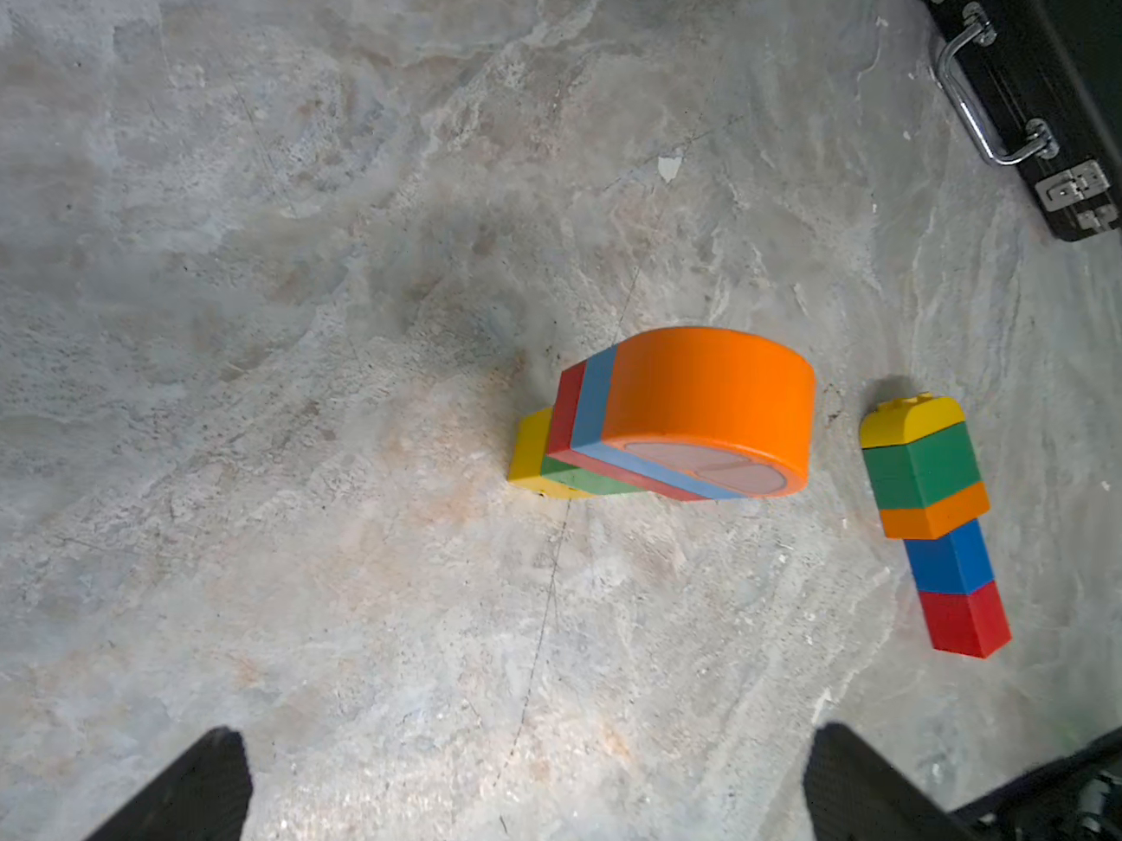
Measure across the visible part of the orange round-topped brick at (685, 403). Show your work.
Actual size: about 5.7 cm
Opposite edges: (610, 391), (812, 425)
Size in pixels = sqrt((812 - 610)^2 + (425 - 391)^2) = 205 px
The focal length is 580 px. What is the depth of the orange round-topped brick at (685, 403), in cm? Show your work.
Distance = focal length * actual size / size in pixels = 580 * 5.7 / 205 = 16.1 cm
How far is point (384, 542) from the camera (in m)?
0.262
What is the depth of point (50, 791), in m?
0.205
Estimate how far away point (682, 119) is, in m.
0.371
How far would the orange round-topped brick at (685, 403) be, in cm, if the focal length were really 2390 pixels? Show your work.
Distance = focal length * actual size / size in pixels = 2390 * 5.7 / 205 = 66.5 cm
